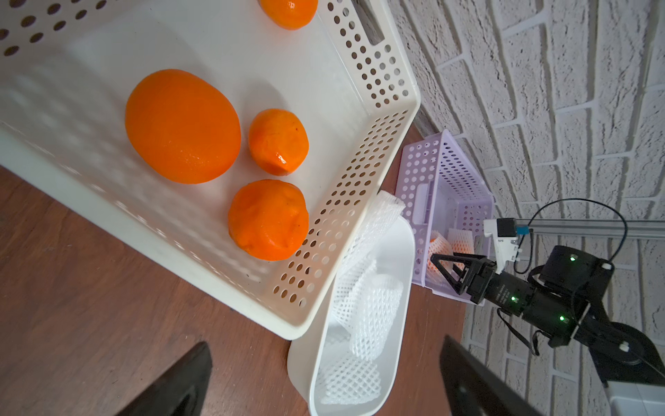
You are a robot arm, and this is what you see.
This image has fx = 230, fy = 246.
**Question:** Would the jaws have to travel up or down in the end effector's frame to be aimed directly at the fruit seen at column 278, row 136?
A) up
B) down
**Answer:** A

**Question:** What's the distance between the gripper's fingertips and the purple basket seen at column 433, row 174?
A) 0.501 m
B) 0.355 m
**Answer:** B

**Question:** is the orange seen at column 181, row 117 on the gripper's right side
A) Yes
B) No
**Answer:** B

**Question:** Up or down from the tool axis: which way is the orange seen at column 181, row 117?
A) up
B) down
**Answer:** A

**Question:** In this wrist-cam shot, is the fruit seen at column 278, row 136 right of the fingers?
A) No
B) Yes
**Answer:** A

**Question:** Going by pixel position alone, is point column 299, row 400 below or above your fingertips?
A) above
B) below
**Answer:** B

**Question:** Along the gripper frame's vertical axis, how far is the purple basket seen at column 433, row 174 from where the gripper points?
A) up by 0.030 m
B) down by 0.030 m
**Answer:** B

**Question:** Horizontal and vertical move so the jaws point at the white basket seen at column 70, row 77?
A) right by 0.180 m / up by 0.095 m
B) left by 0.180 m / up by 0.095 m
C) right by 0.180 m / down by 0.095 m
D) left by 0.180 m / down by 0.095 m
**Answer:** B

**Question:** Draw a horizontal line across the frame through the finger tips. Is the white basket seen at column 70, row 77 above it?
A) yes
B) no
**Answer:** A

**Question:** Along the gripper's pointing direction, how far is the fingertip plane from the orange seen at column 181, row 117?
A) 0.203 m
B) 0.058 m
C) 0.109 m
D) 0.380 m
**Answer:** C

